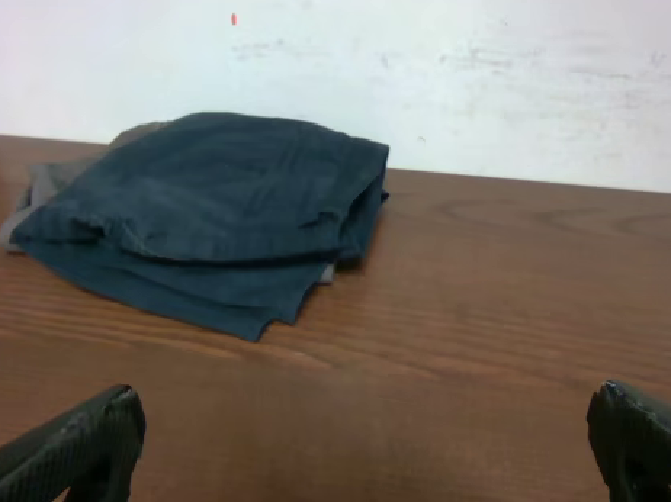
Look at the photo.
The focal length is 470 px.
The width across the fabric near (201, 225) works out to 25 cm.
